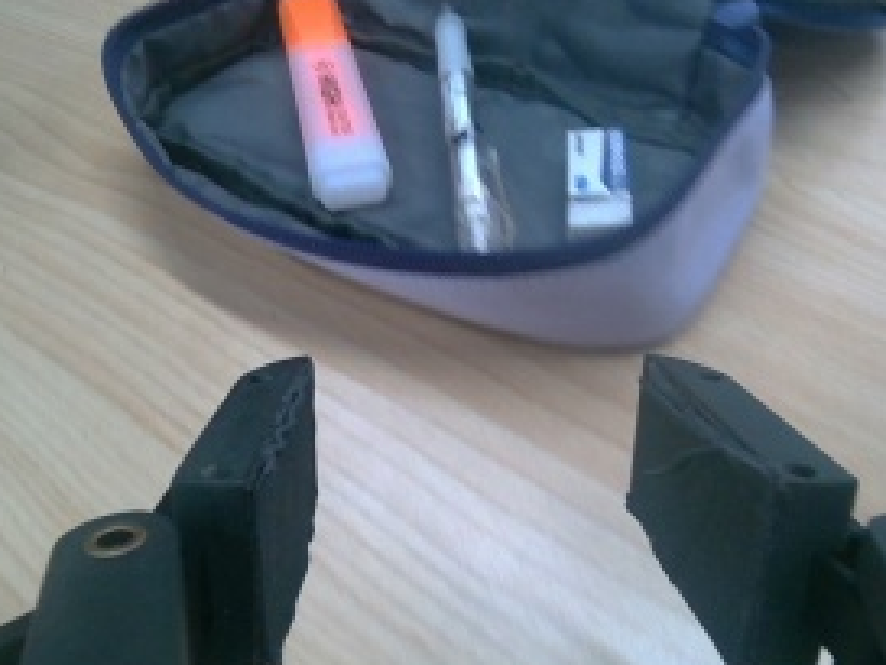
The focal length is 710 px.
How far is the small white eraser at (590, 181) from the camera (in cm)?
19.8
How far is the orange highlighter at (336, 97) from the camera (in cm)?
24.0
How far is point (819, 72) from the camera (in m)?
0.247
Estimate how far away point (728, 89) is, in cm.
20.8
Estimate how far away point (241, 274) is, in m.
0.225
